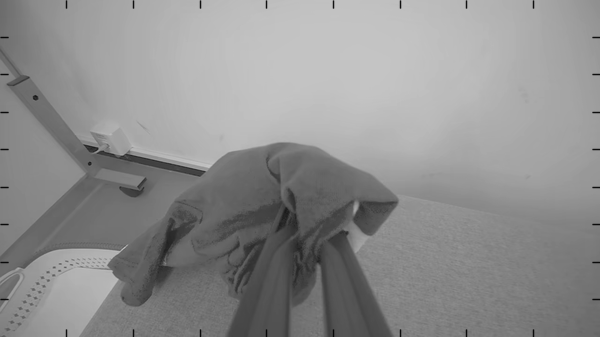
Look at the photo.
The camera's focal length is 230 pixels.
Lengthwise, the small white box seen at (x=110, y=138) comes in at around 4.7 inches.
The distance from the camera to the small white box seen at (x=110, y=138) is 28.5 inches.
